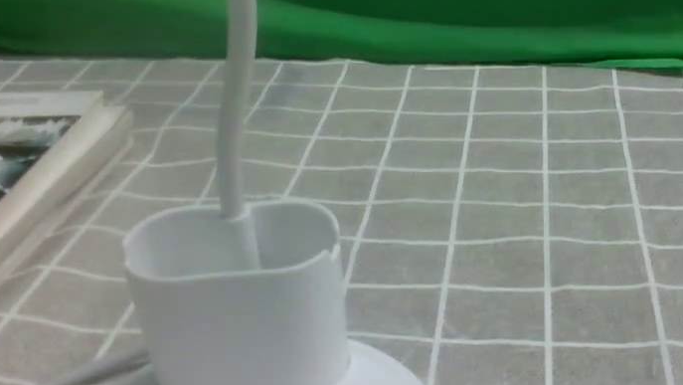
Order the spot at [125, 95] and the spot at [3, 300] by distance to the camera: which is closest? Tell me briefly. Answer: Looks like the spot at [3, 300].
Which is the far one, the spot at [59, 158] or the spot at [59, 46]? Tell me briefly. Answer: The spot at [59, 46] is further away.
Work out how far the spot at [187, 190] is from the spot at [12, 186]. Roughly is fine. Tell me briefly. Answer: That's roughly 3 inches.
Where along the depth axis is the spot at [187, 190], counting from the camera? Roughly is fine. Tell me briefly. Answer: 18 inches from the camera.
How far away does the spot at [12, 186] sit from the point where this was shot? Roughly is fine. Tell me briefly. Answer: Estimated at 16 inches.
